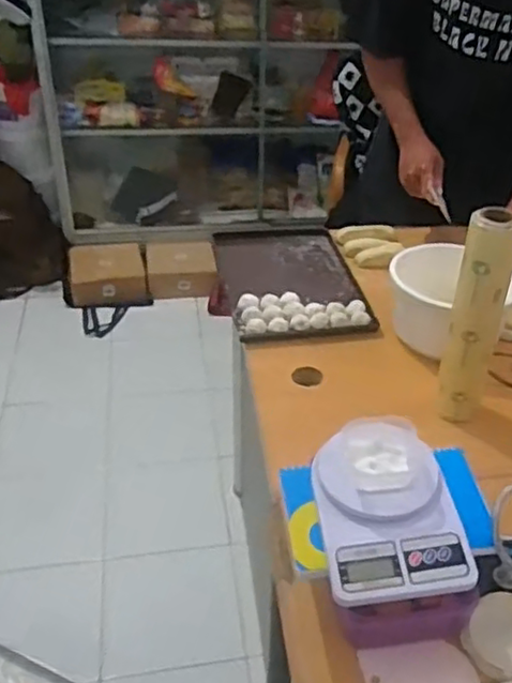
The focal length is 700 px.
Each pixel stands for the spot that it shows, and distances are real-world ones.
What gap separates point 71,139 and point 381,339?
73.26 inches

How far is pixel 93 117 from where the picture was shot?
2580 millimetres

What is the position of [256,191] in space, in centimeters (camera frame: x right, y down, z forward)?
(0.8, -60.7, 285.4)

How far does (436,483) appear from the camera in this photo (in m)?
0.708

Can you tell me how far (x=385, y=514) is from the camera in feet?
2.222

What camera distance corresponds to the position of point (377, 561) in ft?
2.140

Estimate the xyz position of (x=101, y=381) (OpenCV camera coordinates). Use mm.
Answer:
(-479, 127, 2234)

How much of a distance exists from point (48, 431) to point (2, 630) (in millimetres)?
655

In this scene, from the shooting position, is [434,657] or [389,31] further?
[389,31]

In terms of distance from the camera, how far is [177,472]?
1.983m

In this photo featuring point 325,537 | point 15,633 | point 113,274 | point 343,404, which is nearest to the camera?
point 325,537

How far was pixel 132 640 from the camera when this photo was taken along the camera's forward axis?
5.041 feet

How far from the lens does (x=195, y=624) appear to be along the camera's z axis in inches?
61.40

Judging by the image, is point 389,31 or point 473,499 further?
point 389,31

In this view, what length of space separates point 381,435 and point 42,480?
1.422 metres

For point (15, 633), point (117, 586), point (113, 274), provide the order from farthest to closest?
point (113, 274) > point (117, 586) > point (15, 633)

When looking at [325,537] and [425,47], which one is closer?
[325,537]

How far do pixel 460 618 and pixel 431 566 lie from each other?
0.096 metres

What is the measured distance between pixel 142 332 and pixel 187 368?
232mm

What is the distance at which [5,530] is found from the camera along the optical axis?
1.791 meters

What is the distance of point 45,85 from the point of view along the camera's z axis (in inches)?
97.08

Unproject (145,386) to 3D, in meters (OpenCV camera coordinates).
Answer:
(-0.344, 0.145, 2.238)

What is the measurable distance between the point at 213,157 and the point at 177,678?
1.960 m
